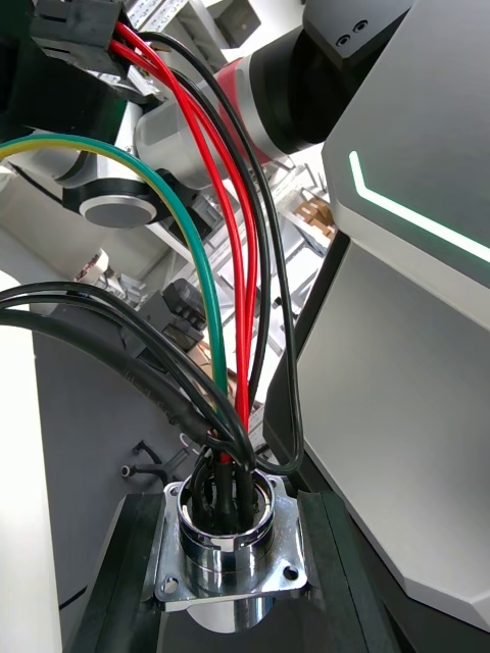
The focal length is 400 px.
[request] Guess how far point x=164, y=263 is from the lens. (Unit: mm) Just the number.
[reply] 3169
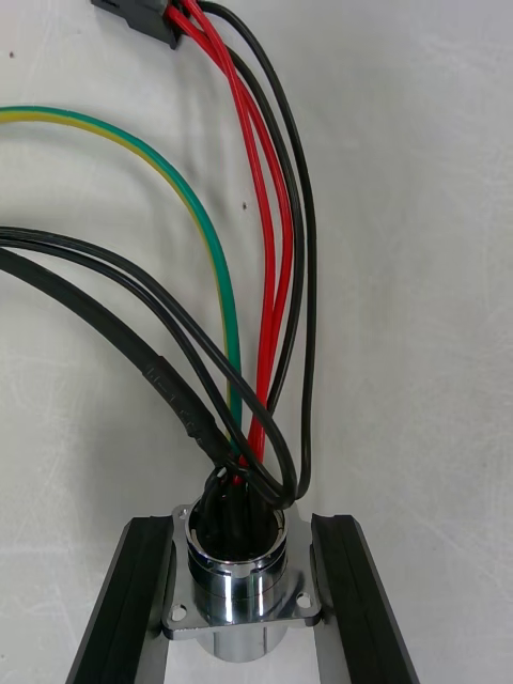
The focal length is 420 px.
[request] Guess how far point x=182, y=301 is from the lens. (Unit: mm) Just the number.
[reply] 108
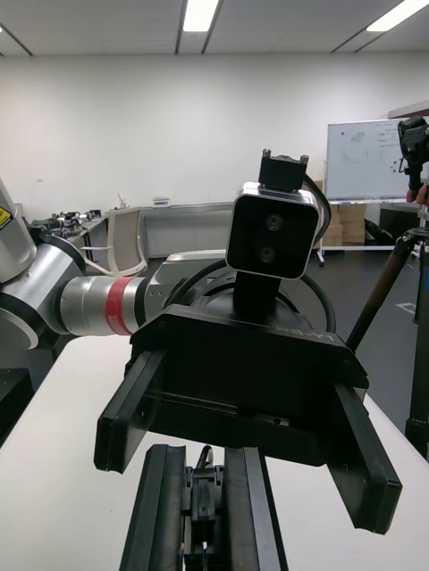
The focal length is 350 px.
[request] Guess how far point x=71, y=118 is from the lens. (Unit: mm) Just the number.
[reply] 4823
